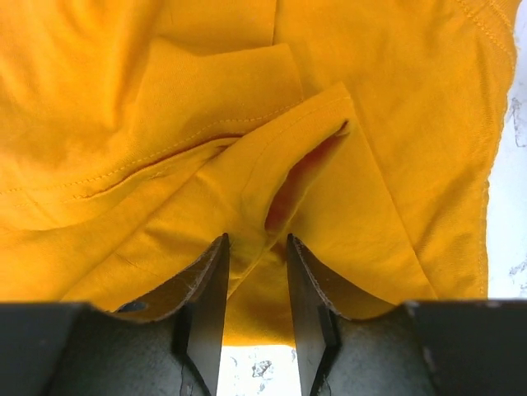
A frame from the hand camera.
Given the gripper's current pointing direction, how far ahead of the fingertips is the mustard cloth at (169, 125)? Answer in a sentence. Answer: The along-axis distance from the fingertips to the mustard cloth at (169, 125) works out to 0.015 meters.
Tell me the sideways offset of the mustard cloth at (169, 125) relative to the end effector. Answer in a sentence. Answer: The arm's lateral step to align the jaws with the mustard cloth at (169, 125) is 0.031 meters left.
